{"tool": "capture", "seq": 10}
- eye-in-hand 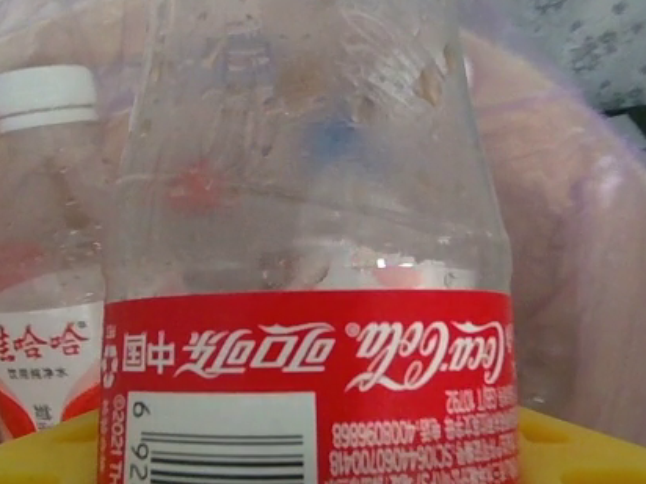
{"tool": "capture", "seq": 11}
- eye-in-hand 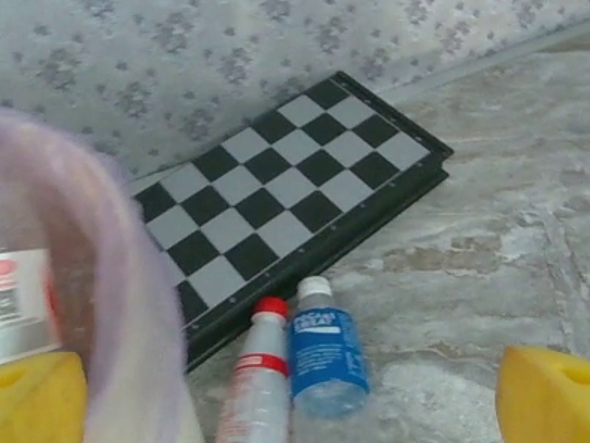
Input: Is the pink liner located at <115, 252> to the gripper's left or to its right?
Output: left
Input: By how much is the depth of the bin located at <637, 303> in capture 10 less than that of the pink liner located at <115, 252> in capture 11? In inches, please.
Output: 2.9
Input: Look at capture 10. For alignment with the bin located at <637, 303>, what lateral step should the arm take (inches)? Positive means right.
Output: 3.8
